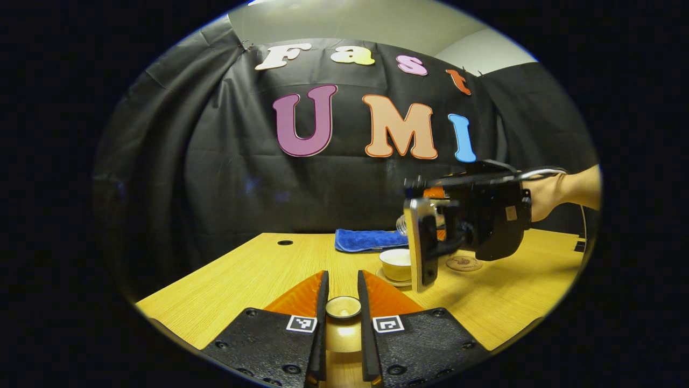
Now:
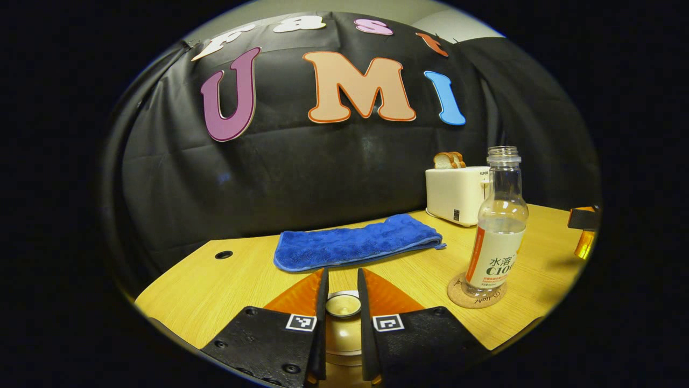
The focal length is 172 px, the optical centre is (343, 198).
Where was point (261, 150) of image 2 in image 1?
[326, 169]
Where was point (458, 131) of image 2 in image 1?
[468, 166]
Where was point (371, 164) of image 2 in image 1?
[402, 189]
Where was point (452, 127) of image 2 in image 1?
[464, 164]
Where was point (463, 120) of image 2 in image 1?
[473, 158]
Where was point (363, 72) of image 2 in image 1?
[403, 117]
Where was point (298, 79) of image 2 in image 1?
[358, 117]
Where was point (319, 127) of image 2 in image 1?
[370, 158]
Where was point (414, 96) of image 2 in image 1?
[438, 138]
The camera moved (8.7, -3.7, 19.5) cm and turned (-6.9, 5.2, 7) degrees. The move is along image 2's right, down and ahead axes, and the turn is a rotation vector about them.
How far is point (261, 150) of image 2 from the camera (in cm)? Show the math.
In image 1: (326, 169)
Lens distortion: too large to triangulate
Depth ≈ 42.9 cm
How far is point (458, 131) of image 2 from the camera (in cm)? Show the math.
In image 1: (468, 166)
Lens distortion: too large to triangulate
Depth ≈ 52.0 cm
